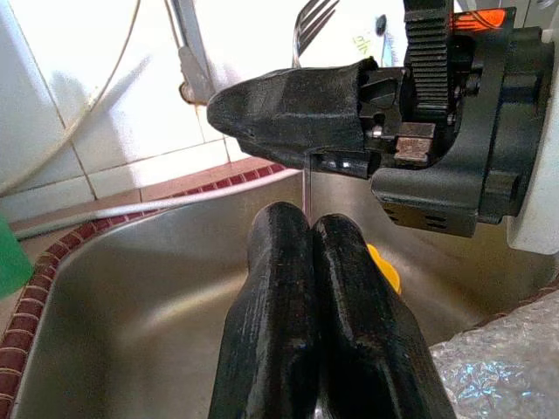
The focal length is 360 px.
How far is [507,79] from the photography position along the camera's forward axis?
8.8 centimetres

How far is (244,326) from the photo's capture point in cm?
6.1

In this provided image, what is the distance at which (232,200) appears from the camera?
0.450 metres

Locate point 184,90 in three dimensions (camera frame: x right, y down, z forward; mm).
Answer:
(-129, -158, 461)

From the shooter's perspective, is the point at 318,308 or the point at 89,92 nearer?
the point at 318,308

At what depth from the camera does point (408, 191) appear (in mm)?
99

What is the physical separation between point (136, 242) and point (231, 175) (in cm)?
14.5

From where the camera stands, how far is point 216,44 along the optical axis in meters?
0.461

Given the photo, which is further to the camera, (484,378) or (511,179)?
(484,378)

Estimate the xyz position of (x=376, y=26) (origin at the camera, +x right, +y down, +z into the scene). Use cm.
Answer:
(11.6, -22.6, 43.0)

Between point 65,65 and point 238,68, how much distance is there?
0.209 metres

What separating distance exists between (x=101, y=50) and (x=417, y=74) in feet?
1.418

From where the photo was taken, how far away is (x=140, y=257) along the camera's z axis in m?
0.422

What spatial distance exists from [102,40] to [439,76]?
437 millimetres

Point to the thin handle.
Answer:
(306, 188)

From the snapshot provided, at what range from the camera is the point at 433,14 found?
0.085 meters

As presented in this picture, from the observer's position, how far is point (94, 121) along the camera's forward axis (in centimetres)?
43.5

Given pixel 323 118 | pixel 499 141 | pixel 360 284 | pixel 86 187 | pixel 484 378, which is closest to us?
pixel 360 284
